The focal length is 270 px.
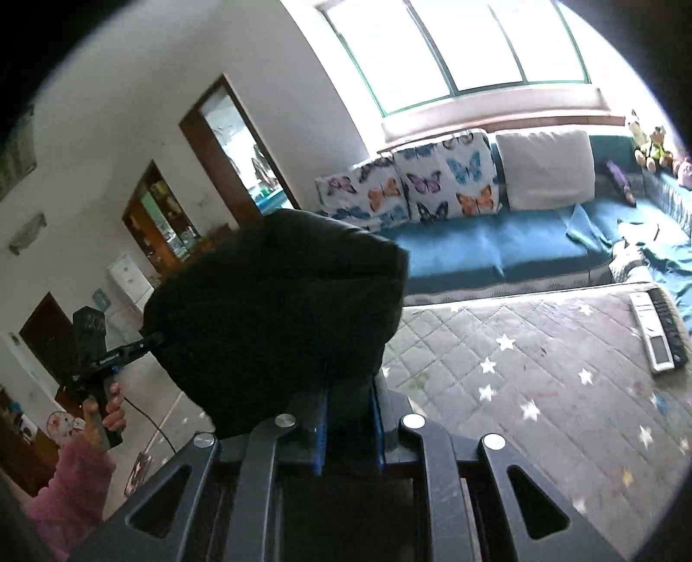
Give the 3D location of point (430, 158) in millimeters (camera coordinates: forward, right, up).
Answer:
(1314, 481, 795)

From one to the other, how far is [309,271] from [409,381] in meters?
0.310

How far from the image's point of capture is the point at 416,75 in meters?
1.798

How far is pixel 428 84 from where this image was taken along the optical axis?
5.993 ft

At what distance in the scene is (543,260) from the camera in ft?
2.908

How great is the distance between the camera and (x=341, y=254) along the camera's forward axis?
0.360 feet

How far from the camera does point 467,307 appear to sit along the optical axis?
427 mm

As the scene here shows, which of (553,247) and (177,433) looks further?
(553,247)

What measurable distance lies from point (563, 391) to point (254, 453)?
35.0 centimetres

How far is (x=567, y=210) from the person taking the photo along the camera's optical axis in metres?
1.002

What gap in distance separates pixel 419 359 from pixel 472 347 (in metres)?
0.085

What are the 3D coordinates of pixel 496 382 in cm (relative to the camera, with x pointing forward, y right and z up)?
(30.0, 19.9, -11.3)

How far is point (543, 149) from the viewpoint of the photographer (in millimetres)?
1036

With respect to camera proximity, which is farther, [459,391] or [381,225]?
[381,225]

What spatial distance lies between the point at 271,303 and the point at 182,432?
1.984 ft

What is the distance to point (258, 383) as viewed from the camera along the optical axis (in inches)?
4.88

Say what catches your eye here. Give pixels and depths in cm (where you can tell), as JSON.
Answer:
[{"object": "remote", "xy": [655, 333]}, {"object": "blue sofa", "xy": [497, 250], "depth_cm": 105.4}]

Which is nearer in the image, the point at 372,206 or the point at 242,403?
the point at 242,403
